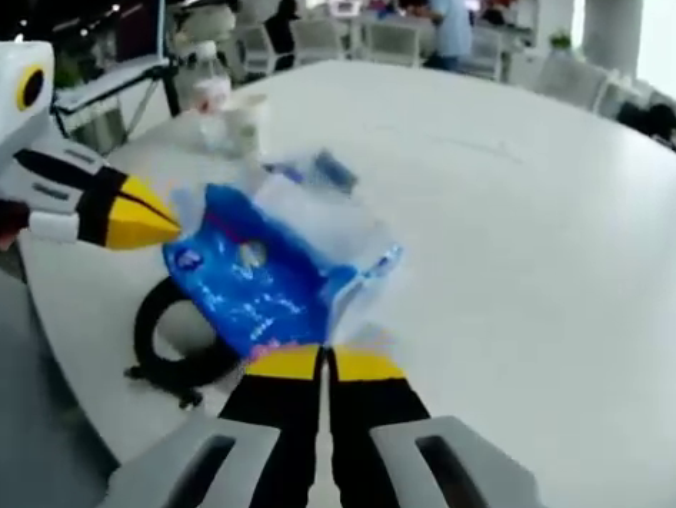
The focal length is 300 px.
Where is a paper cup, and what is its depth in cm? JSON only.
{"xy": [246, 110], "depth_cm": 39.3}
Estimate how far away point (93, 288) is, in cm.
24.9
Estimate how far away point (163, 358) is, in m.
0.187
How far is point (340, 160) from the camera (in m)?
0.416
